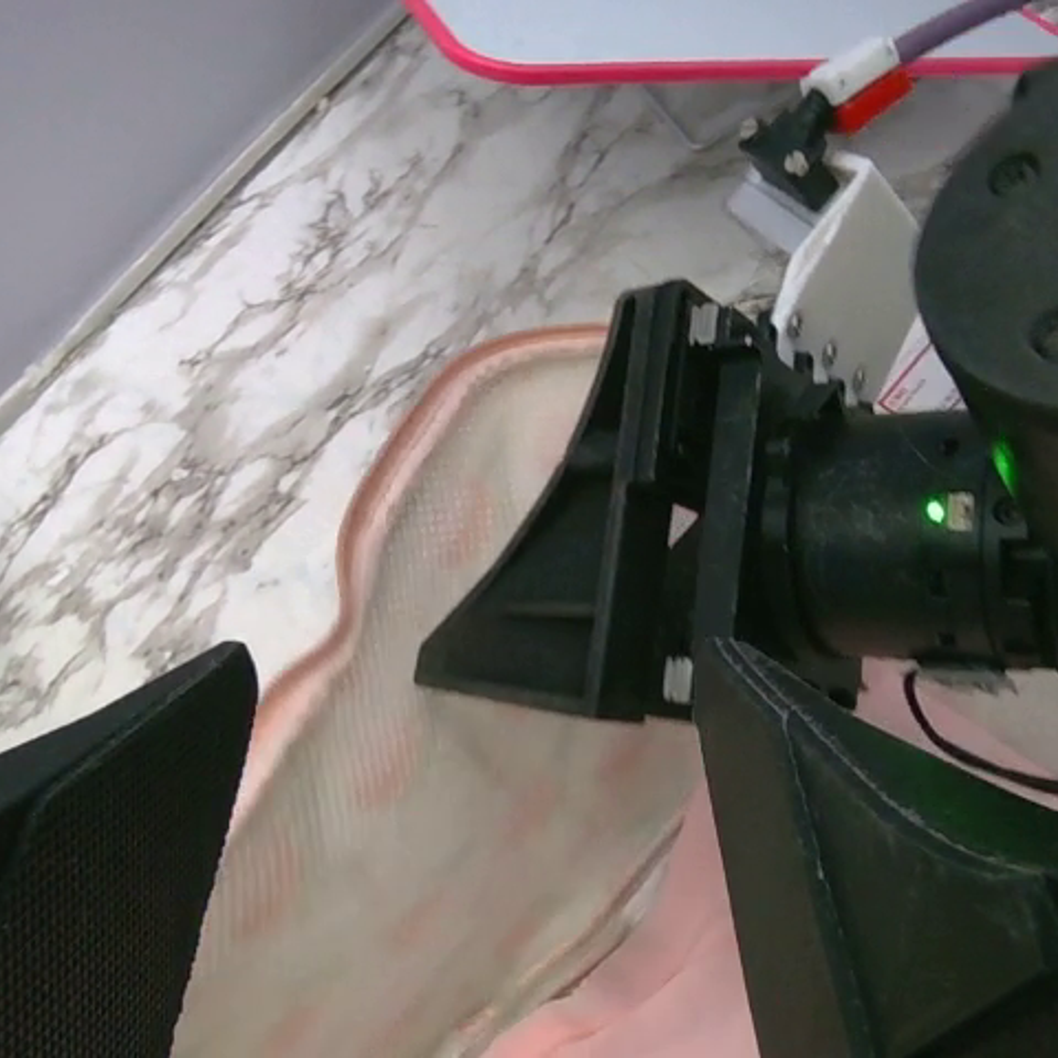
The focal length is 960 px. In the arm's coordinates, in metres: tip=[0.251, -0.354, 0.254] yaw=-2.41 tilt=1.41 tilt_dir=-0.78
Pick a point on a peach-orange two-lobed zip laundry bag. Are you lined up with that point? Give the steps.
Peach-orange two-lobed zip laundry bag: at (437, 816)
Where the gripper would land, going straight down: (686, 897)
Offset right in the picture ≈ -0.098 m
Offset up in the picture ≈ 0.039 m
Picture right, in the arm's axes = (cos(yaw), sin(yaw)) = (cos(-2.41), sin(-2.41)) = (-0.744, -0.668)
Picture up, in the arm's axes = (-sin(yaw), cos(yaw)) = (0.668, -0.744)
Move = offset right · picture right + offset up · picture up = -0.098 · (-0.744, -0.668) + 0.039 · (0.668, -0.744) = (0.099, 0.036) m
Goal = tip + move = (0.251, -0.354) + (0.099, 0.036) = (0.350, -0.318) m
Length of the move = √(0.099² + 0.036²) = 0.105 m
Lined up (within 0.02 m)? 0.105 ≥ 0.02, so no
